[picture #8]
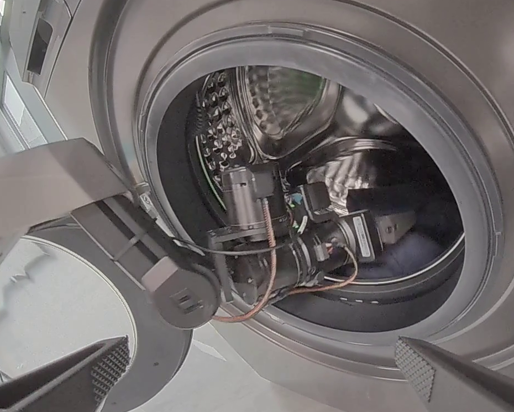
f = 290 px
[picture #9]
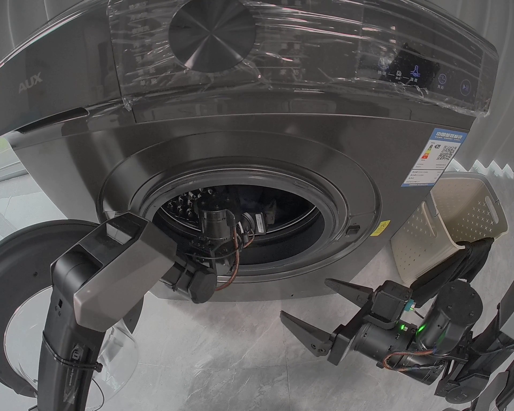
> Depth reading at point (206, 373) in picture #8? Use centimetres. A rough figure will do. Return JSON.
{"estimate_cm": 72}
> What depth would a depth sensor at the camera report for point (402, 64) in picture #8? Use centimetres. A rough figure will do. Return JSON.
{"estimate_cm": 12}
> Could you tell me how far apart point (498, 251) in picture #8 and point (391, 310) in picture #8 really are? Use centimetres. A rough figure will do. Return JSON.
{"estimate_cm": 16}
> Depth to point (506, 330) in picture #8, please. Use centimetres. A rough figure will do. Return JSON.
{"estimate_cm": 17}
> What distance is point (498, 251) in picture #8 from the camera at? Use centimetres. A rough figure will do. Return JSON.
{"estimate_cm": 14}
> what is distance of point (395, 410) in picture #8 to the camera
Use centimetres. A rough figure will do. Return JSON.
{"estimate_cm": 36}
